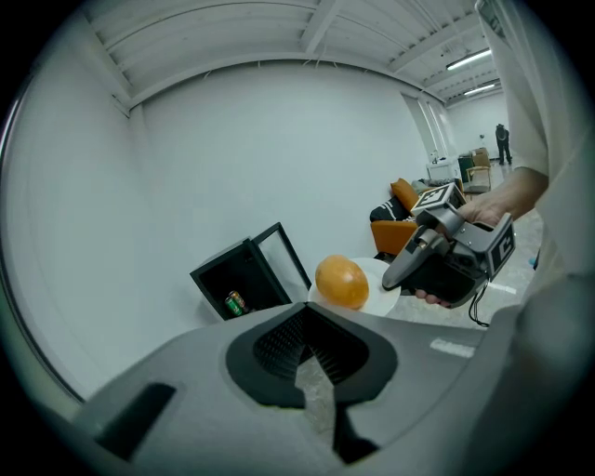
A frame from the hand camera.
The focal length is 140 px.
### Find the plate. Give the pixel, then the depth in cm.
(x=375, y=298), 18.9 centimeters

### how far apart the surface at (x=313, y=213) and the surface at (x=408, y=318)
Approx. 124.6 centimeters.

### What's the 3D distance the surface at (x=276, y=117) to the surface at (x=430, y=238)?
Approx. 154.3 centimeters.

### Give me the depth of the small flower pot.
Not in frame.

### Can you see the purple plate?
No.

